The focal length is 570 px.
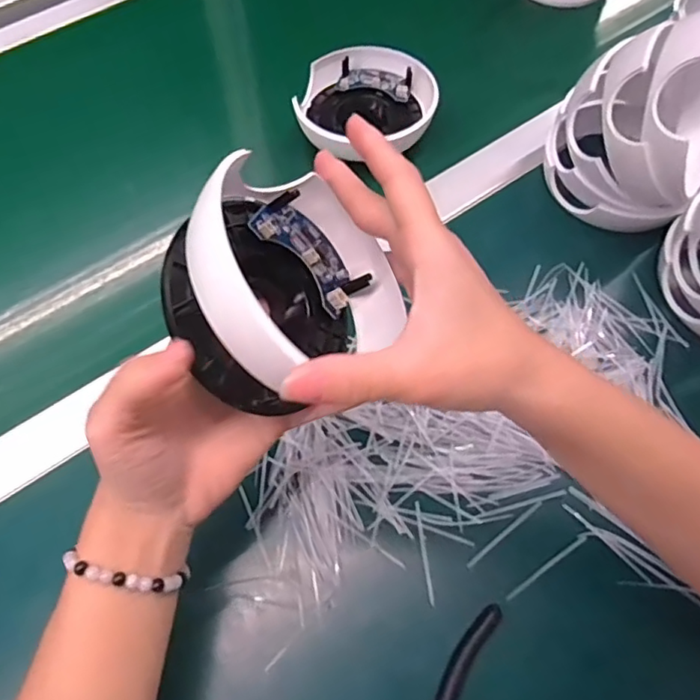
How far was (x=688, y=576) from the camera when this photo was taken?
0.29 meters

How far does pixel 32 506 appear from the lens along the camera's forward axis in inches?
13.40

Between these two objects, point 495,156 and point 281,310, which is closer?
point 281,310

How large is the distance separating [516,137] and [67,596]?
42.2 centimetres

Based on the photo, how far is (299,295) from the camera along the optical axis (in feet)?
0.92

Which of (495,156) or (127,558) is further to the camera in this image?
(495,156)

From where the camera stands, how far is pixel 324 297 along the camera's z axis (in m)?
0.28

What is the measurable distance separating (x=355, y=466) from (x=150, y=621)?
14.3cm

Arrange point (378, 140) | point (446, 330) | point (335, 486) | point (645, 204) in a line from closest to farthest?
point (446, 330)
point (378, 140)
point (335, 486)
point (645, 204)

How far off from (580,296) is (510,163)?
0.12m

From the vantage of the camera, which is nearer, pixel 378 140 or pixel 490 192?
pixel 378 140

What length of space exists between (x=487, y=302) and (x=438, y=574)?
0.581ft

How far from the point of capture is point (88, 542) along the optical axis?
0.791ft

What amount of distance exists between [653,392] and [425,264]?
0.773 feet

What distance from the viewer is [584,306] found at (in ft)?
1.33

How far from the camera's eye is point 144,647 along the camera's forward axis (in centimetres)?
25.2

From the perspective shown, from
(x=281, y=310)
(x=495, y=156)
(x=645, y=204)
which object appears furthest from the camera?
(x=495, y=156)

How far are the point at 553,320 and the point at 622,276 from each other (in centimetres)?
7.3

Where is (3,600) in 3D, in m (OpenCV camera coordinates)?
(-0.205, 0.146, 0.329)

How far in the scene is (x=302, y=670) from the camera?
0.31 metres

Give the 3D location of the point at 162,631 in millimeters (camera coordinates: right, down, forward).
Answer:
(-86, 126, 261)

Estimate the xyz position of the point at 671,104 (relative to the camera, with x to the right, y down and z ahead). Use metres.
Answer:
(0.238, -0.185, 0.431)

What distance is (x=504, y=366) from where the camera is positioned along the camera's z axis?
21.8 centimetres
